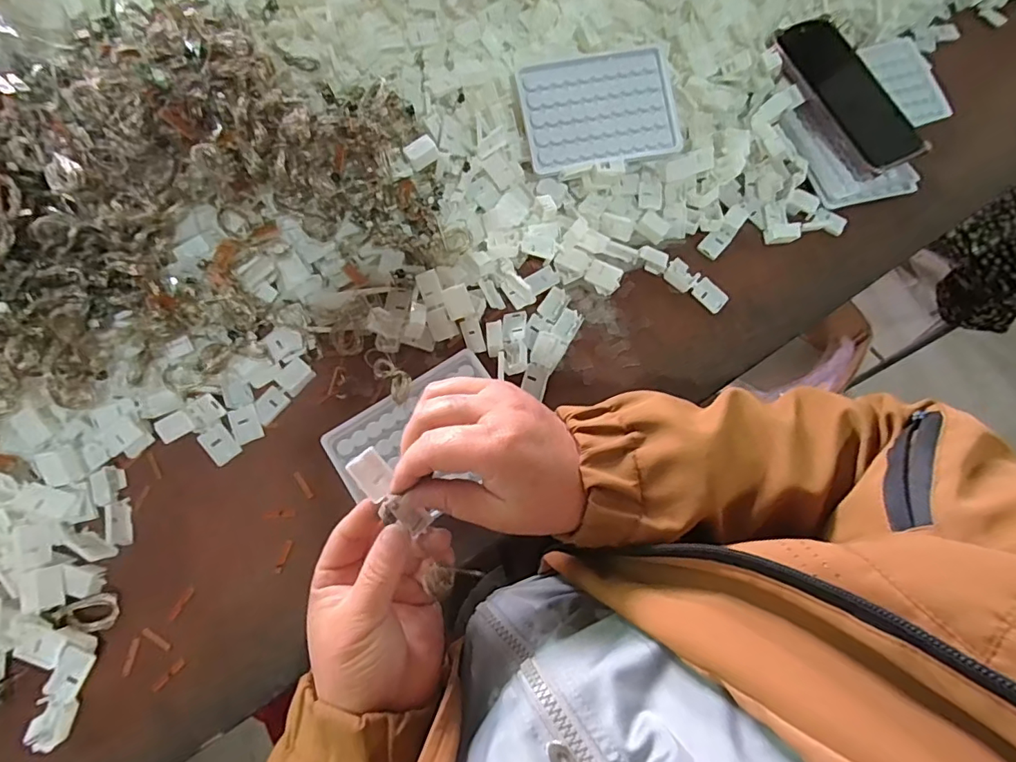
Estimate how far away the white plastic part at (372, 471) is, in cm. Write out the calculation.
Edges: (356, 456), (389, 495)
Physical span ≈ 2.8 cm
Span in pixels = sqrt((389 - 356)^2 + (495 - 456)^2) = 51 px
Focal length ≈ 520 px
Distance from the camera = focal length * physical span / span in pixels = 520 * 2.8 / 51 = 28.5 cm
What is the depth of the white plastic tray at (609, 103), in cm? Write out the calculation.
Edges: (524, 124), (674, 98)
Physical span ≈ 12.8 cm
Span in pixels = sqrt((674 - 524)^2 + (124 - 98)^2) = 152 px
Distance from the camera = focal length * physical span / span in pixels = 520 * 12.8 / 152 = 43.8 cm
